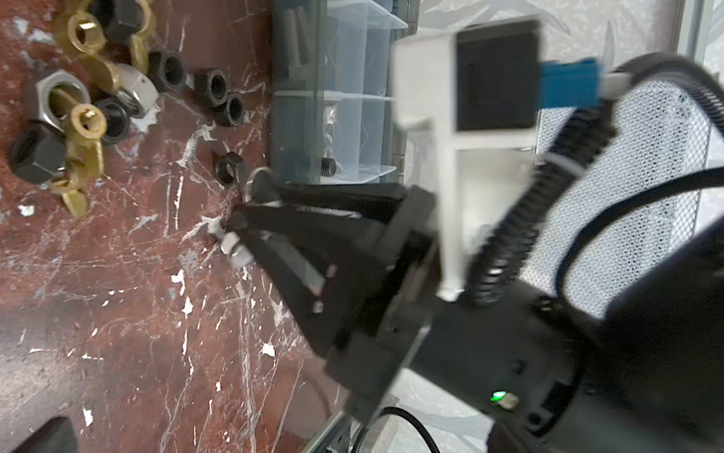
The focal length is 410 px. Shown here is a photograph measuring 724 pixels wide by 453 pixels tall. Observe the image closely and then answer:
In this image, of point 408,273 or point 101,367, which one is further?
point 101,367

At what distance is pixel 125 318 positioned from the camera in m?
0.214

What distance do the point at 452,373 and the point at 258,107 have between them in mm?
227

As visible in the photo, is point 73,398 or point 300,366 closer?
point 73,398

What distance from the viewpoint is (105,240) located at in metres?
0.195

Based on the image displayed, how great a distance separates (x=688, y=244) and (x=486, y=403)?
8.6cm

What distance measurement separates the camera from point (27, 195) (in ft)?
0.503

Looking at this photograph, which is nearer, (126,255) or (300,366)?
(126,255)

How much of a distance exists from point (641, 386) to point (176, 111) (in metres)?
0.240

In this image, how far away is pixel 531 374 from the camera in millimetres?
170

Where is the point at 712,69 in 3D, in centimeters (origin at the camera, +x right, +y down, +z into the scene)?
(46.8, -20.5, 65.4)

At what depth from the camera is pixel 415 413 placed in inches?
32.54

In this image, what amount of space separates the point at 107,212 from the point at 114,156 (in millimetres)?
28

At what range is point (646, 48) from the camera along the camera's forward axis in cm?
67.7

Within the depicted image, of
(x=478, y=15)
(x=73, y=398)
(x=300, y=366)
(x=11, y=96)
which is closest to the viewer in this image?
(x=11, y=96)

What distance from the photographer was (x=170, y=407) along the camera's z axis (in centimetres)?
26.2

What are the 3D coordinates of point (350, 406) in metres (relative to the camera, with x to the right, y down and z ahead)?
(-0.007, 0.069, 0.171)

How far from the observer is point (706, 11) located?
0.635m

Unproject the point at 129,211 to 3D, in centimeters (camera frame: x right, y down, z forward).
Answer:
(-13.0, -0.8, 20.5)

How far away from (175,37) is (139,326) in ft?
0.535

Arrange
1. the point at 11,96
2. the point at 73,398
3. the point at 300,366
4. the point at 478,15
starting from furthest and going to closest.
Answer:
the point at 478,15 > the point at 300,366 > the point at 73,398 > the point at 11,96

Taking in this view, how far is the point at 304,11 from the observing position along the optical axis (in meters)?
0.292
